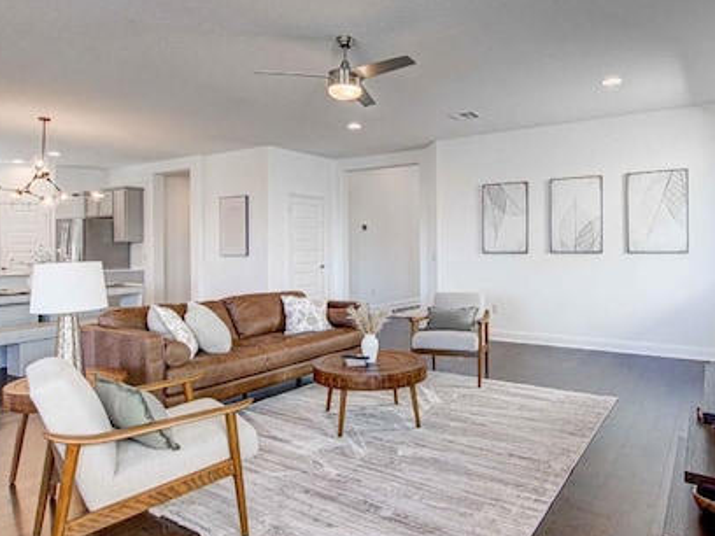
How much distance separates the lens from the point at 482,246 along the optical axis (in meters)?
7.44

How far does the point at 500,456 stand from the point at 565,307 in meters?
4.15

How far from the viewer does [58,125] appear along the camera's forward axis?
6471 mm

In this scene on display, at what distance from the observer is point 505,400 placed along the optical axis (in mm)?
4323

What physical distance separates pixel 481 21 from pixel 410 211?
7.20 m

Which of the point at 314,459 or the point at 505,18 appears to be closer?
the point at 314,459

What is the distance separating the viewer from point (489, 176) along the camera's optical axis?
24.2ft

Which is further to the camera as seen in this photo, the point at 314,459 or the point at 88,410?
the point at 314,459

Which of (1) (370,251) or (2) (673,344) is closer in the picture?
(2) (673,344)

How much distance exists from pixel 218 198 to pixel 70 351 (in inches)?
233

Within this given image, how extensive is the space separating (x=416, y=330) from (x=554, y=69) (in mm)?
2626

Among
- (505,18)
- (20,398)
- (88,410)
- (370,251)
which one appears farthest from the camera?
(370,251)

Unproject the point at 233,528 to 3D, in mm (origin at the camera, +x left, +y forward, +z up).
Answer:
(555, 2327, -1169)

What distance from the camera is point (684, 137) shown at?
20.1ft

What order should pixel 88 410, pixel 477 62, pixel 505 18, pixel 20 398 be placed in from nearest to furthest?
1. pixel 88 410
2. pixel 20 398
3. pixel 505 18
4. pixel 477 62

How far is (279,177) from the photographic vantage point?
27.0 ft

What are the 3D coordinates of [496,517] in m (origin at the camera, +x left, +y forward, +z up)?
(-0.64, 2.45, -1.16)

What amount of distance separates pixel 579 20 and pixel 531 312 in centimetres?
410

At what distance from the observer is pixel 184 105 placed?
572cm

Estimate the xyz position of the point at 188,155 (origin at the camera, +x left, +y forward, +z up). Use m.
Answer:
(2.72, 8.64, 1.80)

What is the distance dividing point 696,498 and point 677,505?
0.43ft

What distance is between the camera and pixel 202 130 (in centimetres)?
690

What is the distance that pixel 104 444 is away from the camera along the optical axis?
6.39ft
